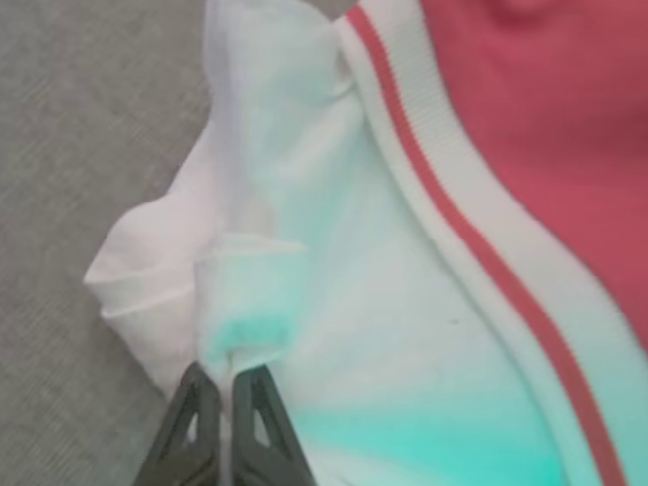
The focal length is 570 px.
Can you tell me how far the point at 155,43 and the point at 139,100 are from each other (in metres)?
0.018

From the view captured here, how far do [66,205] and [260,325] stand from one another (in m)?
0.058

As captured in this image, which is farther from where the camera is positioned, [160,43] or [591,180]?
[160,43]

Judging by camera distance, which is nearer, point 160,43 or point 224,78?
point 224,78

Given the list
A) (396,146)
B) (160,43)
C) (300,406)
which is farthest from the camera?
(160,43)

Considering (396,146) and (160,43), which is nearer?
(396,146)

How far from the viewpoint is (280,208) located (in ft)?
0.347

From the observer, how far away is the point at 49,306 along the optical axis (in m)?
0.110

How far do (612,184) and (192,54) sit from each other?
9.6 centimetres

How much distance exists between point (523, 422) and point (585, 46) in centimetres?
7.5

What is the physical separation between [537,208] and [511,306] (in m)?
0.020

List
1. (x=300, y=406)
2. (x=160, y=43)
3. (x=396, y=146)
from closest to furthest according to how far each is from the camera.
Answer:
(x=300, y=406), (x=396, y=146), (x=160, y=43)

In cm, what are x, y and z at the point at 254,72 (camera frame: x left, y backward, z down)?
(1.3, -11.0, -3.1)

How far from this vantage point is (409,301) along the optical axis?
0.107 meters

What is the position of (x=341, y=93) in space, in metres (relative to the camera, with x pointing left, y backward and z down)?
(-0.003, -0.121, -0.029)

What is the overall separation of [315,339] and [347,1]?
0.320 feet

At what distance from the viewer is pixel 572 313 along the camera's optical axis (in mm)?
105

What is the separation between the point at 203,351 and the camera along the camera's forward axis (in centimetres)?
9.1

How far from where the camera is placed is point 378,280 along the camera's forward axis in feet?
0.356

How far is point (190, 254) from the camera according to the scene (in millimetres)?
102

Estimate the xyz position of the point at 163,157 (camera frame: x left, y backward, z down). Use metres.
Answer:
(0.036, -0.129, -0.019)

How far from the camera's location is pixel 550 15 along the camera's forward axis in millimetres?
131

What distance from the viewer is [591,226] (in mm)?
114
